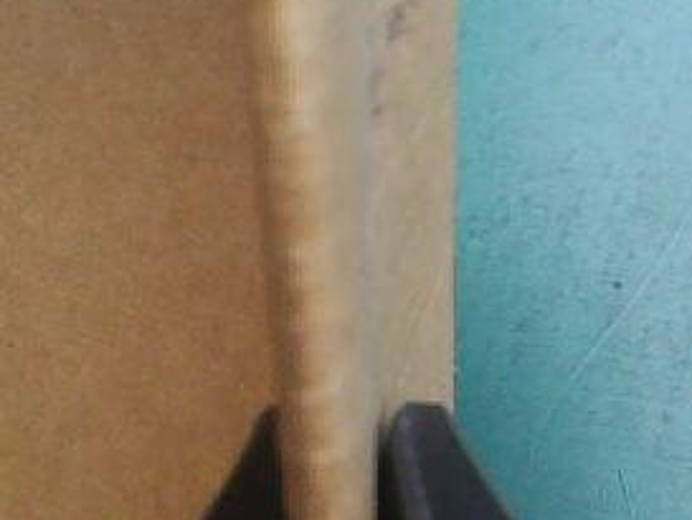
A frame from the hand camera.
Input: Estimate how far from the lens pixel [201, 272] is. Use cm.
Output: The camera is 17 cm from pixel [201, 272].
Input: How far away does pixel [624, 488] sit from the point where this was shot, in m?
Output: 0.35 m, roughly.
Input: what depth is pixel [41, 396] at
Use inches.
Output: Estimated at 7 in.
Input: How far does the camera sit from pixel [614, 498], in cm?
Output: Maybe 35 cm.
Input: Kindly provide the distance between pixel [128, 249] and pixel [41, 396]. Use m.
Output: Best guess: 0.03 m.
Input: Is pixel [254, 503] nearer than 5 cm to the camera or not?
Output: no
